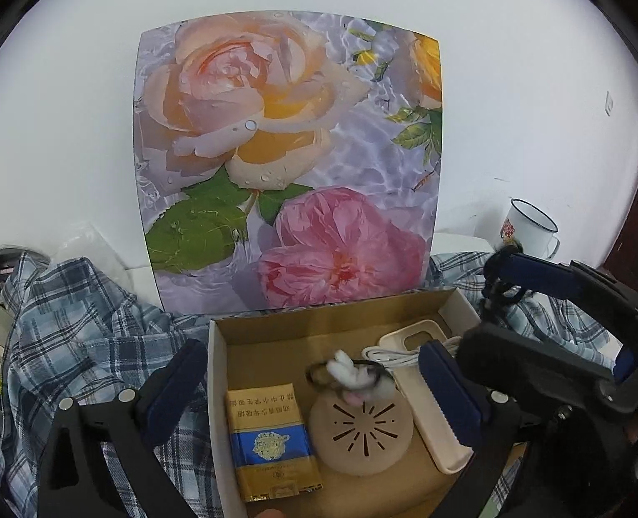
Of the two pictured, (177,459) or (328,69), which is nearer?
(177,459)

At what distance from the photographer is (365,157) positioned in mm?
217

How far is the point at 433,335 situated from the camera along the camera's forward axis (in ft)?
0.78

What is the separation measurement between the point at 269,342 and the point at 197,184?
15.3 cm

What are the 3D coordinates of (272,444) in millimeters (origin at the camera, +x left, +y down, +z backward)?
(31, 124, -136)

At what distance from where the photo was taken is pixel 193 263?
0.22 metres

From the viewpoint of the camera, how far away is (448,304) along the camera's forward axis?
24.8 centimetres

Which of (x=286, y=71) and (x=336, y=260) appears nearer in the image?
(x=286, y=71)

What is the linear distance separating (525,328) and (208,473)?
1.129 ft

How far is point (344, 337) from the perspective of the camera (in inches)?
8.95

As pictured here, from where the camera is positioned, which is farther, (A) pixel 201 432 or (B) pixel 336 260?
(B) pixel 336 260

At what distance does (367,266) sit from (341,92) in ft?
0.56

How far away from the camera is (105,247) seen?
26.0 cm

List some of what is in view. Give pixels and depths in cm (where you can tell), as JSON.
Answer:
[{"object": "beige tray", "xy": [439, 449], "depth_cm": 14.8}, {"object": "floral board", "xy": [289, 153], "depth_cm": 20.3}, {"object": "round beige disc", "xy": [364, 436], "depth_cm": 15.0}, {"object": "open cardboard box", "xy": [272, 328], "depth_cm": 20.5}, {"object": "white bunny hair tie", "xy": [351, 374]}, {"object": "enamel mug", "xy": [530, 232], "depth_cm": 30.8}]

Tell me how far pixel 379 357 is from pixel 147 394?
17.2 cm

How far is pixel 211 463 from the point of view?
0.13 meters

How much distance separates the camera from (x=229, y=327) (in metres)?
0.19

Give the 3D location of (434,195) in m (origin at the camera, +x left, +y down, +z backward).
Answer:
(-0.122, -0.067, -0.246)
